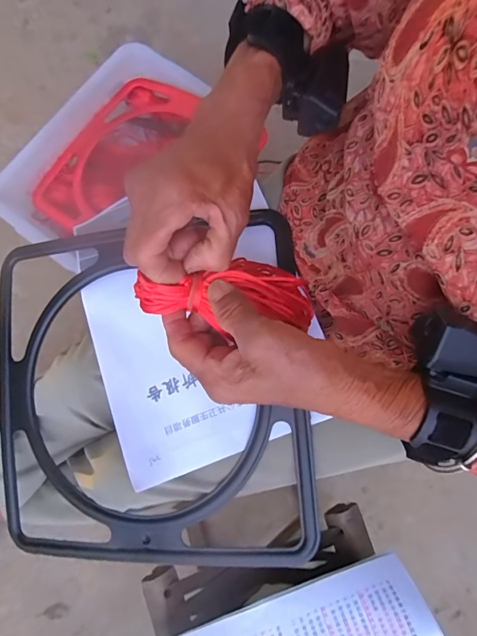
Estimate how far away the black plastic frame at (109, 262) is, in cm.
39.2
